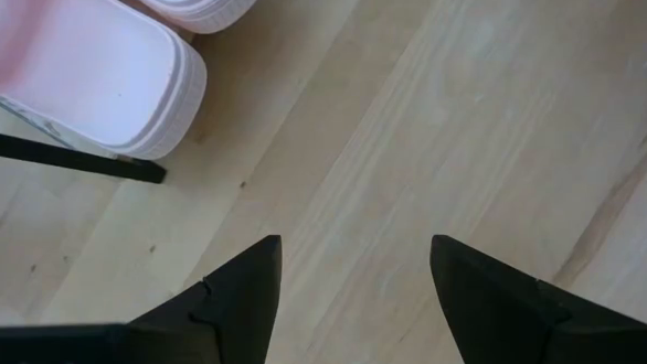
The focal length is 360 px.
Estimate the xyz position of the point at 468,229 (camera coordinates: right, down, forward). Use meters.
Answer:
(0.085, 0.028, 0.206)

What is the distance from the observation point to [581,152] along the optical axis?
0.645ft

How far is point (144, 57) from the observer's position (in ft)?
0.64

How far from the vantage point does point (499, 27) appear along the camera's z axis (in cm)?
22.1

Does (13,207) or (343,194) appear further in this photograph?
(13,207)

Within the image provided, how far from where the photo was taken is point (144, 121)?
0.18 metres

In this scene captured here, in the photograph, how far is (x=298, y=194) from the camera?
0.783 feet

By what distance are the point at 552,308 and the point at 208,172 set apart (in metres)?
0.24

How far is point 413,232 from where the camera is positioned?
214 millimetres

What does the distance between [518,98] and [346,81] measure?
107mm

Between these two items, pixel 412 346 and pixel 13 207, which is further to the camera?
pixel 13 207

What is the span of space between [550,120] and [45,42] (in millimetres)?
312

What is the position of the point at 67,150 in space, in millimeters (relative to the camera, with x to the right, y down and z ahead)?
(-141, -17, 197)

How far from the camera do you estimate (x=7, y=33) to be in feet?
0.75

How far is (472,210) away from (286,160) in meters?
0.12

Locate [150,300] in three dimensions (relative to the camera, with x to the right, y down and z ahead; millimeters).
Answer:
(-125, 86, 257)

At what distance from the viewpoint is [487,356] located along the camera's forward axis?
76 mm

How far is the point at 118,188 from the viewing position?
0.28 metres

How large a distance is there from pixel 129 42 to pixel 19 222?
21.6cm

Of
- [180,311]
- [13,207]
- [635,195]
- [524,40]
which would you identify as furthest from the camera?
[13,207]

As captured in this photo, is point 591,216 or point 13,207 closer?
point 591,216

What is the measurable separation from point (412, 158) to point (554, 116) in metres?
0.08

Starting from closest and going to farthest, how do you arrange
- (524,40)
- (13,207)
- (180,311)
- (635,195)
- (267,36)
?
(180,311)
(635,195)
(524,40)
(267,36)
(13,207)
